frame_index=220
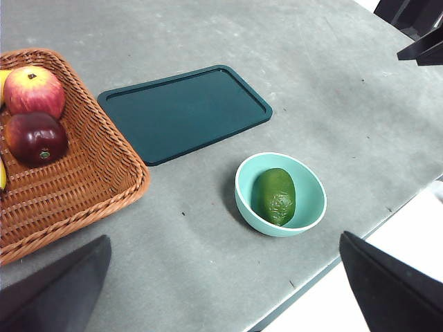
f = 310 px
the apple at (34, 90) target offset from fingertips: 23.4 centimetres left / 2.3 centimetres up / 28.5 centimetres forward
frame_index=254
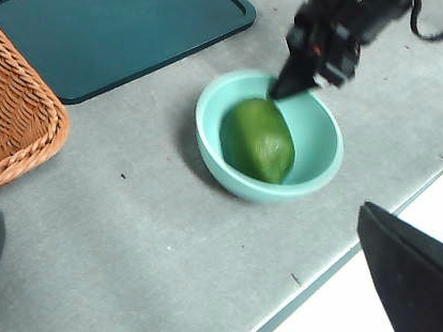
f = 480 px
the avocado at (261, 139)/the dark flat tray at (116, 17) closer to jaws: the avocado
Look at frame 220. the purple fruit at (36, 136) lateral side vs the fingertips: left
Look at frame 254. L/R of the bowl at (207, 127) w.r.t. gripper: right
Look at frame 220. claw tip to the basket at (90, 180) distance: 32.0 centimetres
